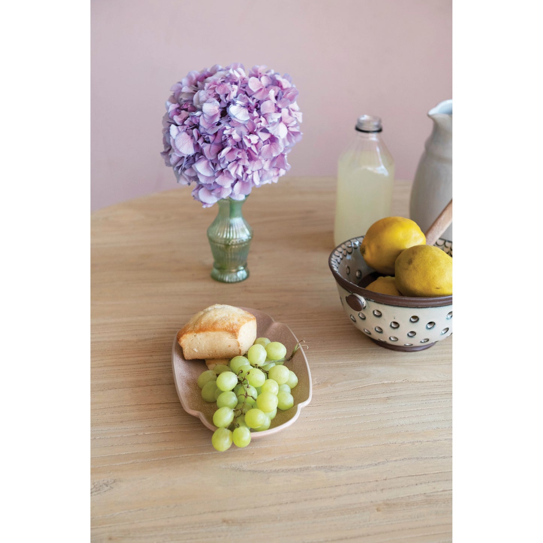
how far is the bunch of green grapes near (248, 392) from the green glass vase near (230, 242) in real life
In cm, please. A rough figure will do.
about 31 centimetres
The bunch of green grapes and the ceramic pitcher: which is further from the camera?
the ceramic pitcher
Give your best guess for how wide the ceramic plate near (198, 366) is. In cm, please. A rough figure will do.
about 14 centimetres
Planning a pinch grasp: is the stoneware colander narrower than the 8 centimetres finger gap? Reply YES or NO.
NO
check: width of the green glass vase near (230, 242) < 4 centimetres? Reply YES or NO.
NO
